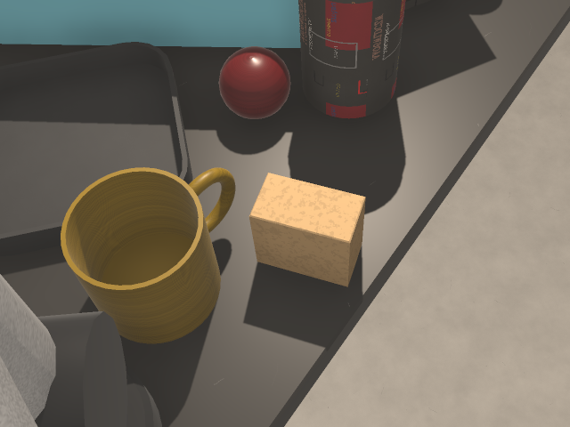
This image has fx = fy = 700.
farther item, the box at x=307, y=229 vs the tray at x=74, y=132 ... The tray.
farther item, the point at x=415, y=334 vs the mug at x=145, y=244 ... The point at x=415, y=334.
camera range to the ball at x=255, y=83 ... 529 mm.
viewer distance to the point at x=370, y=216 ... 518 mm.
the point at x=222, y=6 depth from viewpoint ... 582 mm.
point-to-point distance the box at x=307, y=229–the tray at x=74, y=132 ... 240 mm.
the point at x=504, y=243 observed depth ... 1511 mm.
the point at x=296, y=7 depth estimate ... 577 mm.
